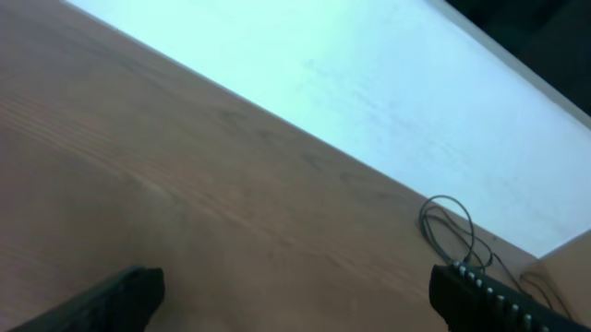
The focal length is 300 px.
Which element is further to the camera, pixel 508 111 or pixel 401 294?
pixel 508 111

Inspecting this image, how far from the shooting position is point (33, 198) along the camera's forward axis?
30.0 centimetres

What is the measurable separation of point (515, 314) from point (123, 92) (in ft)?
1.741

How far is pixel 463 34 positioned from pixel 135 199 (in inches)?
24.95

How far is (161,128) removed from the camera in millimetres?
454

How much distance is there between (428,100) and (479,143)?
0.634 feet

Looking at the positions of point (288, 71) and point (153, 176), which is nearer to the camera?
point (153, 176)

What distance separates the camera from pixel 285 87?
64.3cm

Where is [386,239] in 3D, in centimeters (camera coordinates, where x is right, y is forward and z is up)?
(16.7, 56.9, -13.7)

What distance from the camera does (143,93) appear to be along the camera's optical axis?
0.485 metres

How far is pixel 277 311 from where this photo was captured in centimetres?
35.6

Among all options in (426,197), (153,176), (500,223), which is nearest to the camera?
(153,176)

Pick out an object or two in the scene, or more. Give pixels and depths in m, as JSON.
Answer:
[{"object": "coil", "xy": [453, 230], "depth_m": 0.747}]

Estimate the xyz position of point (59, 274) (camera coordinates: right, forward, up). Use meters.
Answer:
(-0.218, 0.270, -0.098)

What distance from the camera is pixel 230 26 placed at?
0.570 metres

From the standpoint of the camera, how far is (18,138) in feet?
1.089

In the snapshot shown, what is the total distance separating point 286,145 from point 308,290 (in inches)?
11.75

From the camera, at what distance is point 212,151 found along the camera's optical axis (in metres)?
0.481
